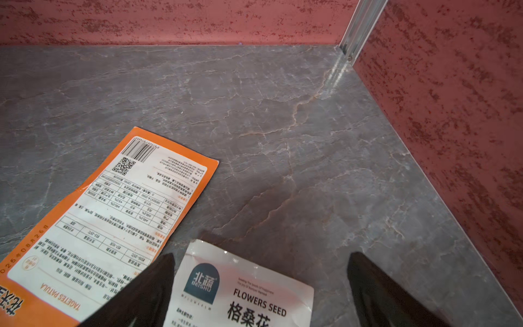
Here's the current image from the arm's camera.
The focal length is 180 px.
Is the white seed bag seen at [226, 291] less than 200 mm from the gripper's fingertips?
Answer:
yep
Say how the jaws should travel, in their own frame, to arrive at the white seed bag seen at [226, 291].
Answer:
27 mm left, then 68 mm down, then 27 mm forward
